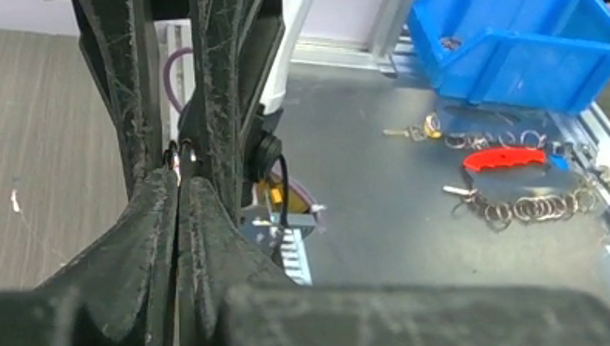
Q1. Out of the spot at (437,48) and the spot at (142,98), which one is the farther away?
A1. the spot at (437,48)

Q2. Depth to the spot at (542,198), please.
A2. 812 mm

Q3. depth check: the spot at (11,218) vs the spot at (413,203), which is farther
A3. the spot at (413,203)

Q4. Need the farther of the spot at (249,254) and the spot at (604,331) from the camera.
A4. the spot at (249,254)

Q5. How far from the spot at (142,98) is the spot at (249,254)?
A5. 62 mm

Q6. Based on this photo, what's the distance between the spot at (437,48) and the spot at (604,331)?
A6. 886 mm

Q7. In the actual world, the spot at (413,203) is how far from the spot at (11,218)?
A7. 417 mm

